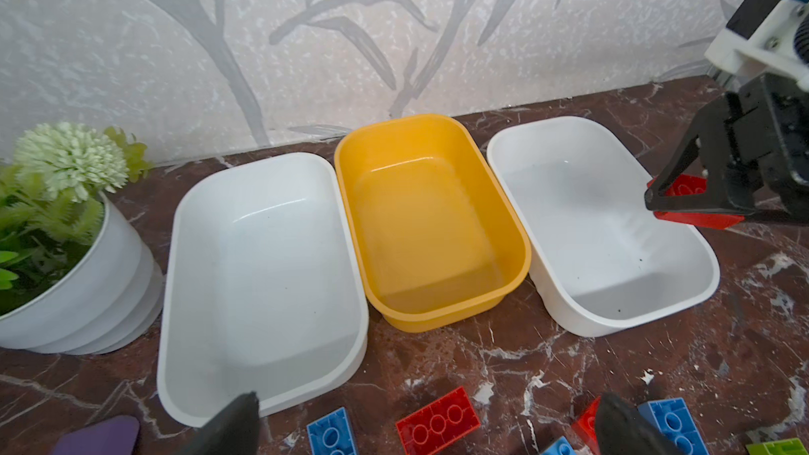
Prompt: Because of the flower pot located at (99, 306), which side of the frame is the risky lane, right or left?
Response: left

Prompt: Which way must the camera pan, right or left, for the flower pot located at (99, 306) to arrive at the middle of the frame?
Response: left

